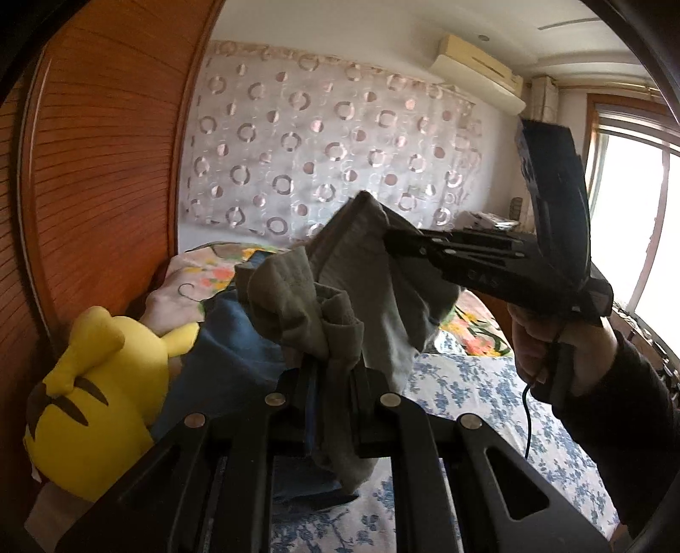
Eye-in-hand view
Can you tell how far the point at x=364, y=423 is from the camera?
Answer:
It's 0.07 meters away.
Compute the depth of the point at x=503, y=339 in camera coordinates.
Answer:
Roughly 1.01 meters from the viewpoint.
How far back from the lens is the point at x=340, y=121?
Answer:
It's roughly 1.53 meters from the lens.
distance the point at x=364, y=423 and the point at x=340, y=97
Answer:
About 1.89 meters, straight-line.
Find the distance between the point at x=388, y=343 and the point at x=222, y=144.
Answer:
approx 1.88 meters
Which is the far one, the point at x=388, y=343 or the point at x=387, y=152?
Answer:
My answer is the point at x=387, y=152.
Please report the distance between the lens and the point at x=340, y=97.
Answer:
Close to 1.44 meters.
